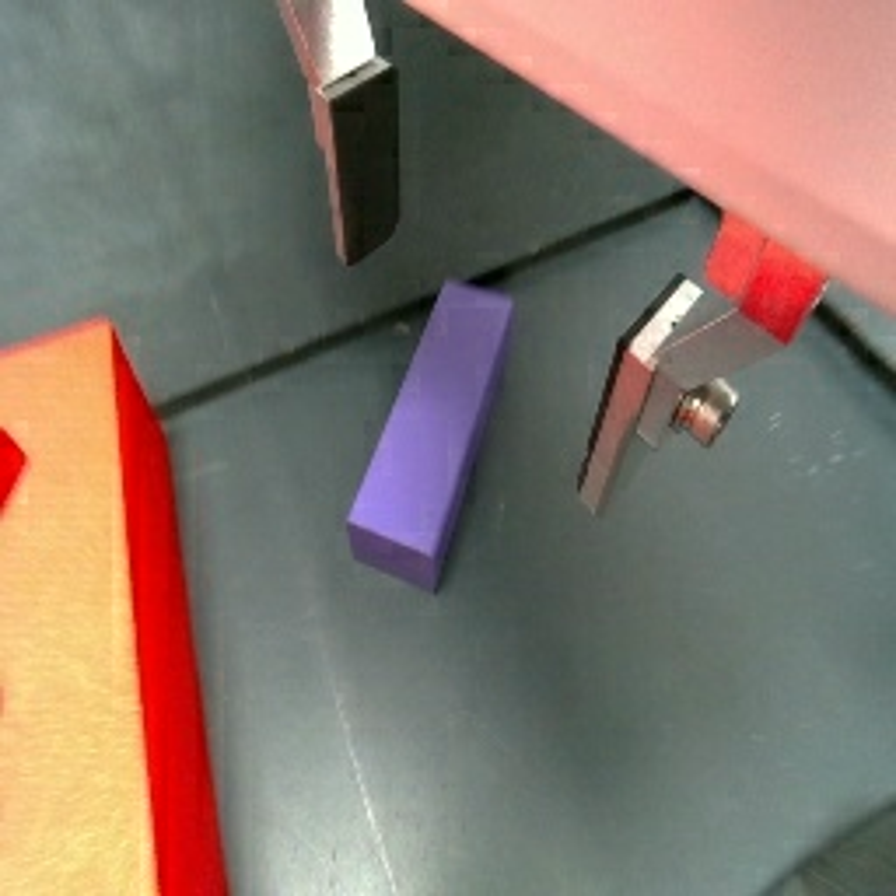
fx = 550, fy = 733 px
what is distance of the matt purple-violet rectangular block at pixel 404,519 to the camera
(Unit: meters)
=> About 0.185 m.
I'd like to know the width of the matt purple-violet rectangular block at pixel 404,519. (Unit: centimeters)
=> It's about 3.3 cm across.
